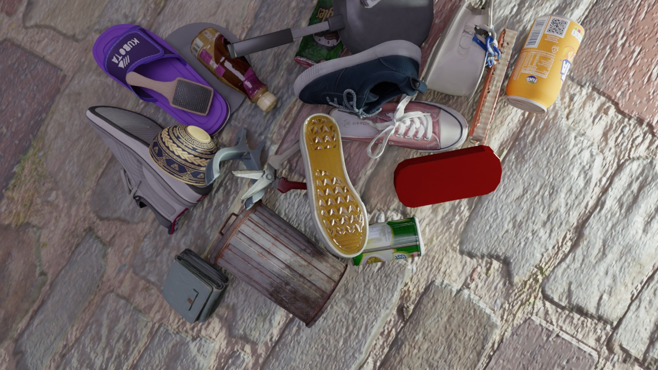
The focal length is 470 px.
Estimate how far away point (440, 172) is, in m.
0.764
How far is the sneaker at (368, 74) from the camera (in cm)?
72.6
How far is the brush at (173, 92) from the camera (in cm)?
76.1
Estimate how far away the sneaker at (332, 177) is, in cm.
76.6
